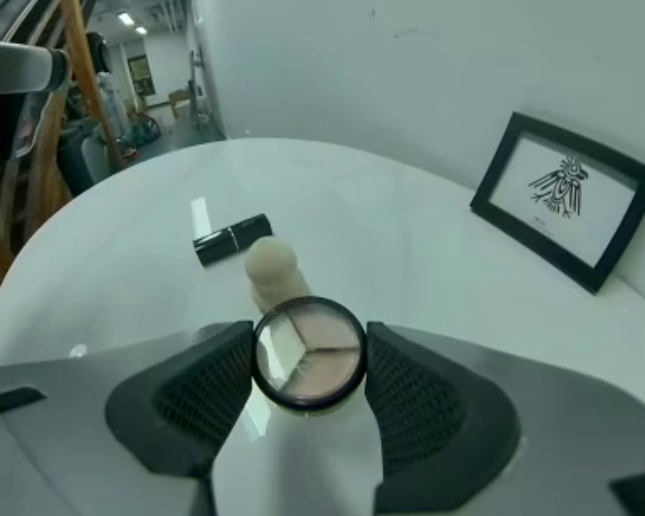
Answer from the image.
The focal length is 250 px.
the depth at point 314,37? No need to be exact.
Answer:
432 mm
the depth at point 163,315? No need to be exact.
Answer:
184 mm
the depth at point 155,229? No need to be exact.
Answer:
262 mm
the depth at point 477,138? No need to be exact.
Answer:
255 mm
